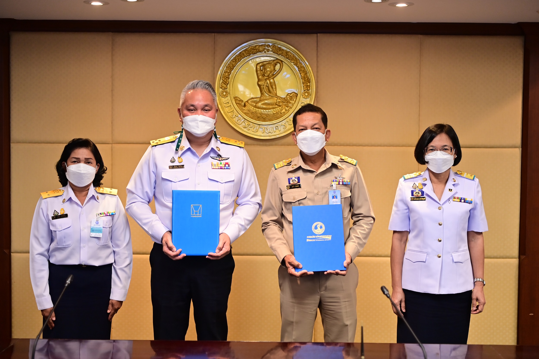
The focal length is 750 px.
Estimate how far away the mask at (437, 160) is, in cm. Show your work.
Opposite edges: (424, 159), (453, 159)
True span ≈ 13.5 cm
Span in the image = 453 - 424 = 29 px
Distance = focal length × true span / span in the image = 750 × 13.5 / 29 = 349.1 cm
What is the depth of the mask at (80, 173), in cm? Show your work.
Opposite edges: (65, 173), (95, 173)
True span ≈ 14.1 cm
Span in the image = 95 - 65 = 30 px
Distance = focal length × true span / span in the image = 750 × 14.1 / 30 = 352.5 cm
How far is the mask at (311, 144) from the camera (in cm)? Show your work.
Opposite edges: (296, 142), (326, 142)
True span ≈ 13.7 cm
Span in the image = 326 - 296 = 30 px
Distance = focal length × true span / span in the image = 750 × 13.7 / 30 = 342.5 cm
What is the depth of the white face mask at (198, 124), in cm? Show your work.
Opposite edges: (182, 125), (214, 125)
True span ≈ 15.0 cm
Span in the image = 214 - 182 = 32 px
Distance = focal length × true span / span in the image = 750 × 15.0 / 32 = 351.6 cm
